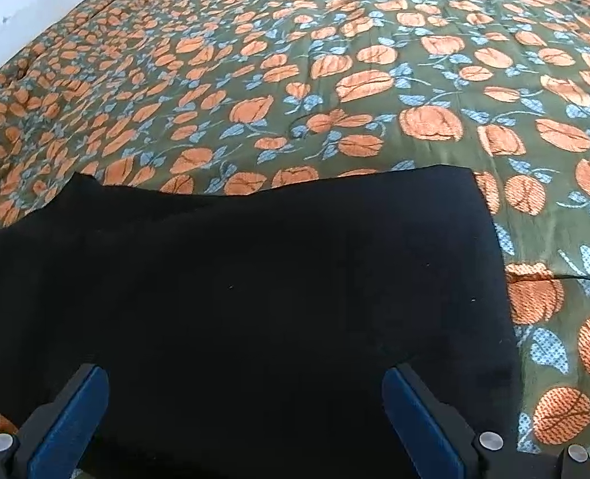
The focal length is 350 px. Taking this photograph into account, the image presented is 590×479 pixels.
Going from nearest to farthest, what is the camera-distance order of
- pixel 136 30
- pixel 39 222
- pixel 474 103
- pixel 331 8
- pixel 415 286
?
pixel 415 286, pixel 474 103, pixel 39 222, pixel 331 8, pixel 136 30

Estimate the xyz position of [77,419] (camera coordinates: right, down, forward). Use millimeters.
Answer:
(-57, 48, 72)

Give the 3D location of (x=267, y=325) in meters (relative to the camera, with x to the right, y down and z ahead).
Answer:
(-0.012, 0.039, 0.157)

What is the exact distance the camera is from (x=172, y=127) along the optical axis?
366 mm

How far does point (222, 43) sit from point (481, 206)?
19.93 inches

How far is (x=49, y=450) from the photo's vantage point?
55 mm

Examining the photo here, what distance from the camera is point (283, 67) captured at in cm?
37.2

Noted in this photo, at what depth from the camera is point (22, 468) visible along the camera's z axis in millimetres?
45

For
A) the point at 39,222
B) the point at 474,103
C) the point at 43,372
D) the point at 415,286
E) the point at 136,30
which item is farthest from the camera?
the point at 136,30

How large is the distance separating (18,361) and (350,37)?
0.480 m

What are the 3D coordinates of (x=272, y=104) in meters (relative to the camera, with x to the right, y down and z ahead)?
(-0.019, -0.132, 0.328)

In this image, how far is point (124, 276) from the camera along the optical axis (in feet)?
0.689

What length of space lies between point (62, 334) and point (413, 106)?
1.036 ft

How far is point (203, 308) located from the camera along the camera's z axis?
17.4cm

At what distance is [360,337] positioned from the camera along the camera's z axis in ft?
0.460

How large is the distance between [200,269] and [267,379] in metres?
0.078

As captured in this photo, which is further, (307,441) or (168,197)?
(168,197)

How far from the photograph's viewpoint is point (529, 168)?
0.185 m

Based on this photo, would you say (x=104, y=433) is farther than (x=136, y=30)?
No

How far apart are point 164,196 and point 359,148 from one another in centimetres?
14.6

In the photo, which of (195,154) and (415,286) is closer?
(415,286)

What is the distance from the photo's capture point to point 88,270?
22.8 centimetres

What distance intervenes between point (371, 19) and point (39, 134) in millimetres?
710
